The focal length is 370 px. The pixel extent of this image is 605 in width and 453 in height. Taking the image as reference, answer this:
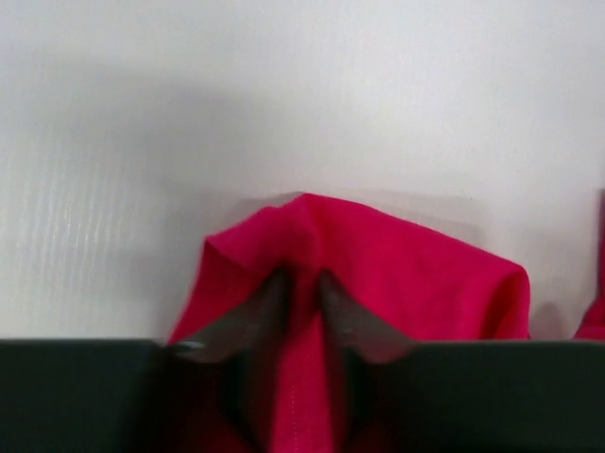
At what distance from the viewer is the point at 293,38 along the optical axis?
149 mm

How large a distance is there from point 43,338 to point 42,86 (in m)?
0.091

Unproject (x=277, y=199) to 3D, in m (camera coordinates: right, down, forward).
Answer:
(-0.011, -0.013, 0.150)

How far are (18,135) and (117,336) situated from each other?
0.080 meters

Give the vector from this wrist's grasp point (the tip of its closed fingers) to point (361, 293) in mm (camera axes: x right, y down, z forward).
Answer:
(25, 8, 1)

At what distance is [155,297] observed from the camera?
142 millimetres

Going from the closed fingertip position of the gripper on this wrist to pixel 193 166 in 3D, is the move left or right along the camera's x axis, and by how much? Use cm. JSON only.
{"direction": "left", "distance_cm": 4.1}

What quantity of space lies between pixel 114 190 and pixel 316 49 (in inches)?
3.81

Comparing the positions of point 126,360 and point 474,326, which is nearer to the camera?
point 126,360

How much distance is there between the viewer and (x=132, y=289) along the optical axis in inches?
5.51

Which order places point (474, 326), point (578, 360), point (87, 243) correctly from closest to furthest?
point (578, 360), point (87, 243), point (474, 326)

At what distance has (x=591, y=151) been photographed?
0.601 feet

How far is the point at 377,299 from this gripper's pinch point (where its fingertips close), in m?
0.033

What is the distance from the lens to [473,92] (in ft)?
0.549

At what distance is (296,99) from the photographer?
15.0cm

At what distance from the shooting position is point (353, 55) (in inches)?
6.08

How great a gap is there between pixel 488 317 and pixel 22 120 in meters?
0.200

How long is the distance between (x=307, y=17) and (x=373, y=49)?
3.1 centimetres

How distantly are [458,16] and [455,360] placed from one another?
0.179 meters

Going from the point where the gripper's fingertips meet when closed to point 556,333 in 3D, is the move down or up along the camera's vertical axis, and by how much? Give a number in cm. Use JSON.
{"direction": "down", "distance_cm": 3.3}

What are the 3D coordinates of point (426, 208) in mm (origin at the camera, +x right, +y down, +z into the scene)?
(54, -11, 165)

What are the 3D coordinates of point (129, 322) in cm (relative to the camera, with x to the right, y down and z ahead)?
(-6.6, 3.4, 14.0)

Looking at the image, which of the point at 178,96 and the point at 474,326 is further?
the point at 474,326

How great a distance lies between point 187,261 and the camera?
14.4 centimetres

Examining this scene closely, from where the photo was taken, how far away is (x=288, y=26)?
148 millimetres

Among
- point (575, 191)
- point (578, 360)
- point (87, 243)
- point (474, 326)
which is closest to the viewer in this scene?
point (578, 360)

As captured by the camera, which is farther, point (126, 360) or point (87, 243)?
point (87, 243)
